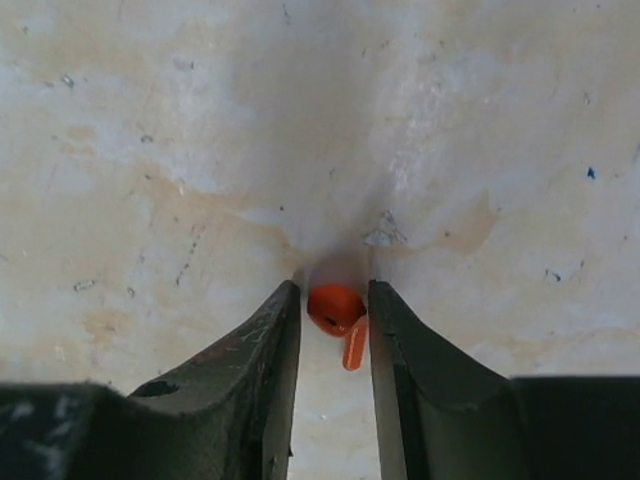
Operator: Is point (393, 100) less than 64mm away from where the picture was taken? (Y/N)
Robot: N
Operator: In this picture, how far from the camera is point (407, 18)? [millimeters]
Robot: Close to 118mm.
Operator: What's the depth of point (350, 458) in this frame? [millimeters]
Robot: 187mm, roughly.
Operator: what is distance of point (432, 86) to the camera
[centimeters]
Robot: It's roughly 12.6cm from the lens.
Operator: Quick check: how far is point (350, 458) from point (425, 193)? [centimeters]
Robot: Roughly 10.7cm in a straight line.
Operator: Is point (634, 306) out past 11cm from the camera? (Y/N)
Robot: Y
